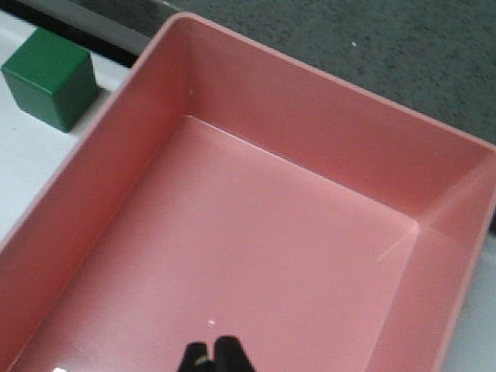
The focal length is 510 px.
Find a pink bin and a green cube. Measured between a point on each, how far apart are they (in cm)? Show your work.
Pink bin: pixel (244, 194), depth ≈ 41.2 cm
Green cube: pixel (48, 73), depth ≈ 38.5 cm
Difference in the image plane ≈ 17.1 cm
Depth difference = 41.2 − 38.5 = 2.7 cm
Straight-line distance = √(difference in the image plane² + depth difference²) = √(17.1² + 2.7²) = 17.3 cm
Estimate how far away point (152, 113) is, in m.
0.373
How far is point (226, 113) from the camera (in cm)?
40.8
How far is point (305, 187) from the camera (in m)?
0.418
